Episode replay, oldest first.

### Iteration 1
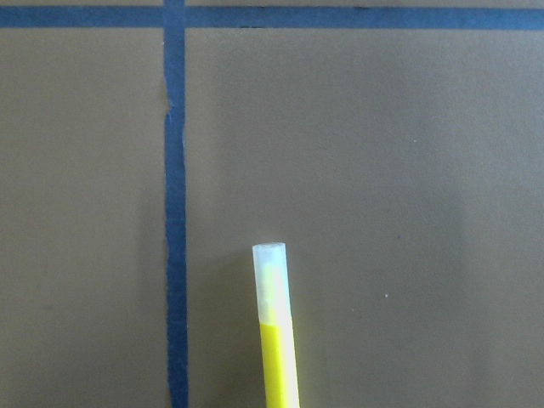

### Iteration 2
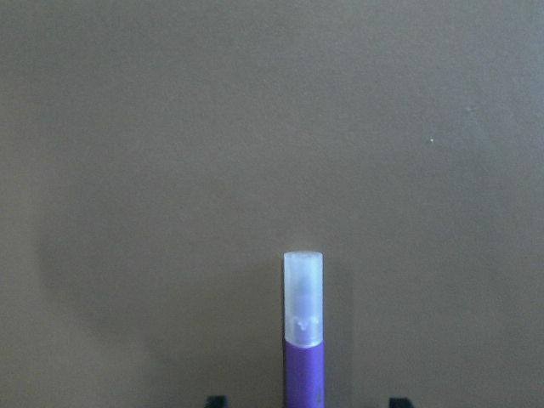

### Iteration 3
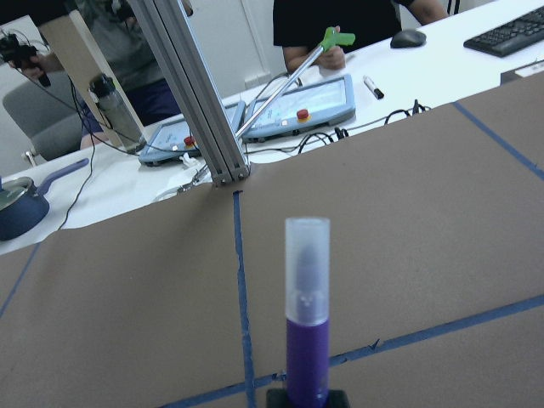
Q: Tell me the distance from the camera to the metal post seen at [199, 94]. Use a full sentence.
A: The metal post seen at [199, 94] has a depth from the camera of 0.593 meters.
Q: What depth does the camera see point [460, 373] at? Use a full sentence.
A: Seen from the camera, point [460, 373] lies at a depth of 0.340 meters.
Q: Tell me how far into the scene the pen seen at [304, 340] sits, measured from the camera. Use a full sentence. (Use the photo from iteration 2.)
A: Along the camera's viewing axis, the pen seen at [304, 340] is 0.155 meters out.
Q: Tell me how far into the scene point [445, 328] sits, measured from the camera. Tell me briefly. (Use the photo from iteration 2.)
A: The scene depth at point [445, 328] is 0.168 meters.
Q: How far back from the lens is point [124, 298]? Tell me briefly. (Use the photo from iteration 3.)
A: Looking through the camera, point [124, 298] is about 0.553 meters away.
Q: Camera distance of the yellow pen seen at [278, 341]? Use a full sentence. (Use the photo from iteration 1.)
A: From where the picture was taken, the yellow pen seen at [278, 341] is about 0.182 meters away.
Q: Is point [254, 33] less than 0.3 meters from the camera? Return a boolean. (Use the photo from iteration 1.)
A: true
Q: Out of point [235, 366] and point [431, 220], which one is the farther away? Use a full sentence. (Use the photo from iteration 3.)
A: As for point [235, 366] and point [431, 220], the farther away is point [431, 220].
